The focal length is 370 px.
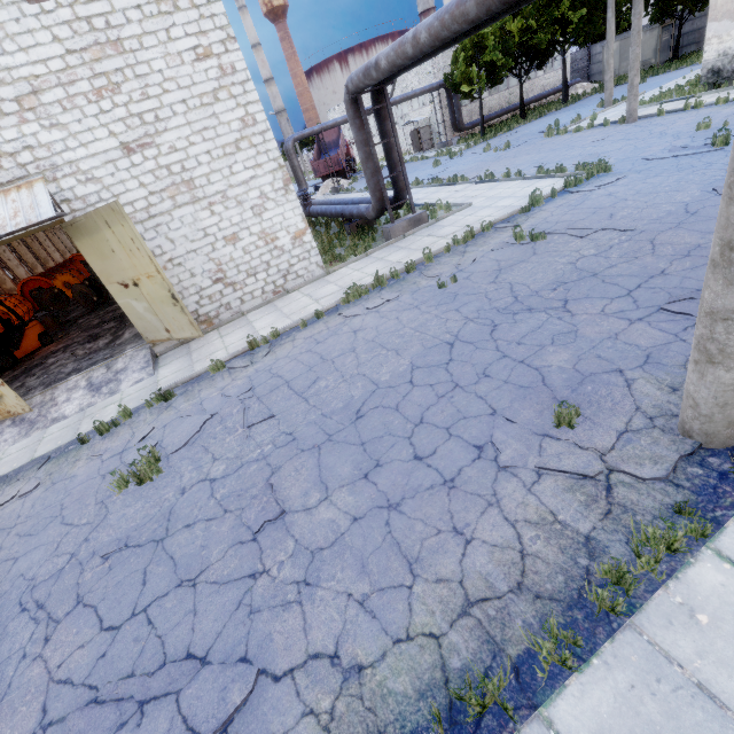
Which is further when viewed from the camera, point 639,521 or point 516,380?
point 516,380

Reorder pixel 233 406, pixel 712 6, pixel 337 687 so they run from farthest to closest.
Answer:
pixel 712 6 → pixel 233 406 → pixel 337 687

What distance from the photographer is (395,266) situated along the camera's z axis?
11773 mm

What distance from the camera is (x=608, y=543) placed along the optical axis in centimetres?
343

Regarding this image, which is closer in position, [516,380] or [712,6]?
[516,380]

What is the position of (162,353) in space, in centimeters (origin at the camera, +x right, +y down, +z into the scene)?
(-657, -42, 1177)

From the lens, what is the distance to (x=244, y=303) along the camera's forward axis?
12.9 meters

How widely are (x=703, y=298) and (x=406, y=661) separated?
413cm

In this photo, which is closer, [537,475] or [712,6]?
[537,475]

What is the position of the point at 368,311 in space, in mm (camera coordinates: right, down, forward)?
(45, -1443, 9523)

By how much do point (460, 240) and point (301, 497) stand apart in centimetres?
937

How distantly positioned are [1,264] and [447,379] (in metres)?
43.5

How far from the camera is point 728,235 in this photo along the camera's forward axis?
2873mm

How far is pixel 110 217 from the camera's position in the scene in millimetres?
9062

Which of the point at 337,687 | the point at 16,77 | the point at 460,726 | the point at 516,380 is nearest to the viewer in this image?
the point at 460,726

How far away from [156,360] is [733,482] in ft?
42.6

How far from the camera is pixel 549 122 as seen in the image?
28188mm

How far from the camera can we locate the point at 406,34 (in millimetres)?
8820

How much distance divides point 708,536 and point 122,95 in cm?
1420

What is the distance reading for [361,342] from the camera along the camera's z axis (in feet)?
27.0

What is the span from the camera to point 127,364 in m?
11.3

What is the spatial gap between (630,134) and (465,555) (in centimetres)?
2085

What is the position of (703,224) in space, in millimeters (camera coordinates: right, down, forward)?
(7140, -3029, 7785)
